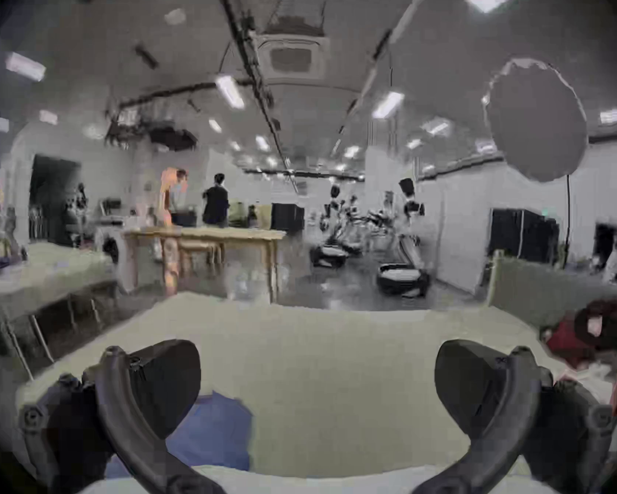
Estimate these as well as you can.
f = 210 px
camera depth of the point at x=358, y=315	1.0 m.
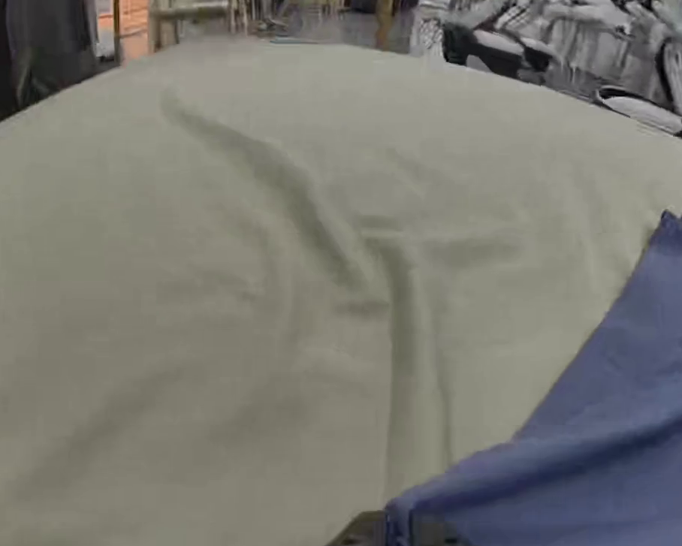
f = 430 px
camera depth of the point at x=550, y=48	3.8 m.
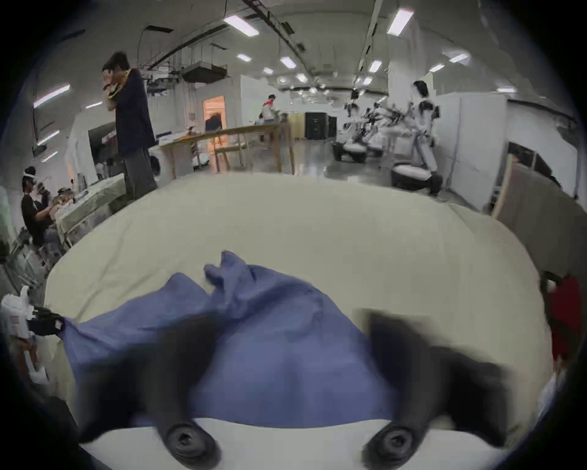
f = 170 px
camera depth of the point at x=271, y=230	0.4 m.
